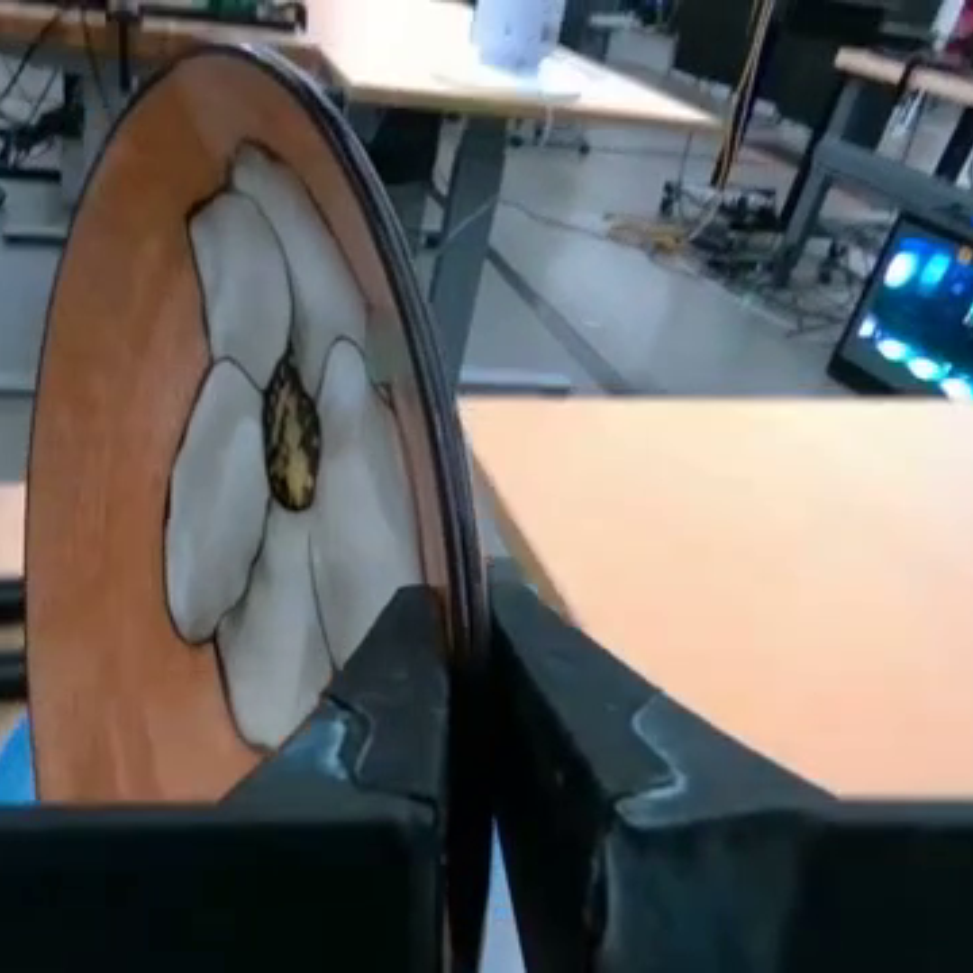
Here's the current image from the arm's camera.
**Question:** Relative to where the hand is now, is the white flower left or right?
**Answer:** left

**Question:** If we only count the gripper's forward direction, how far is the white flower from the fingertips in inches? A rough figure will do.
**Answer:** 2

